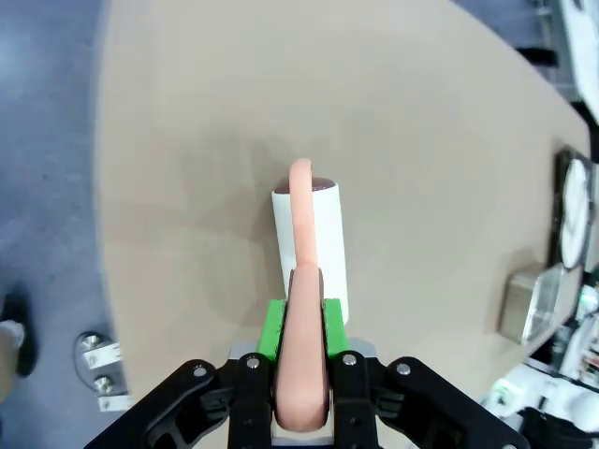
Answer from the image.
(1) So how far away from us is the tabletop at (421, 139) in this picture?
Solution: Approx. 317 millimeters
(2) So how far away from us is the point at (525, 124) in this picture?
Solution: Approx. 453 millimeters
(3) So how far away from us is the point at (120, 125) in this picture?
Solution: Approx. 182 millimeters
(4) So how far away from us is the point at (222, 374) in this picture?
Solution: Approx. 106 millimeters
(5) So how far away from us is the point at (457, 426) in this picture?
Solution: Approx. 77 millimeters
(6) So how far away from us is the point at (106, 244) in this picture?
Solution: Approx. 189 millimeters
